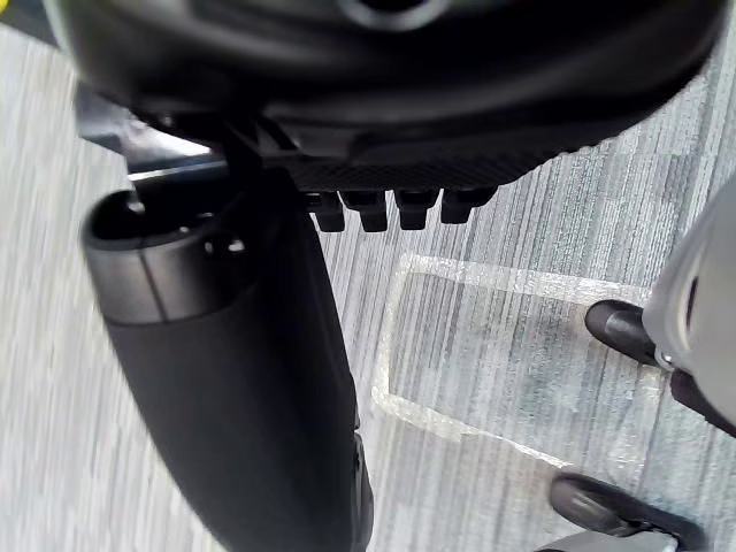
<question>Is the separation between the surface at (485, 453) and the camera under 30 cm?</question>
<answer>no</answer>
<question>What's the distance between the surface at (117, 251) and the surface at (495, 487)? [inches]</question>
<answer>~26.9 in</answer>
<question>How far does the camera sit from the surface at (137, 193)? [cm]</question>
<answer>Estimated at 5.6 cm.</answer>
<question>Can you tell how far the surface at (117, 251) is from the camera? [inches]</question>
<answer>Maybe 1.7 in.</answer>
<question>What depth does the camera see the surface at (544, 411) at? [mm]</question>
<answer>It's roughly 557 mm from the lens.</answer>
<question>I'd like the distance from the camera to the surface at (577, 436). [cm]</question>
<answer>Roughly 53.4 cm from the viewpoint.</answer>
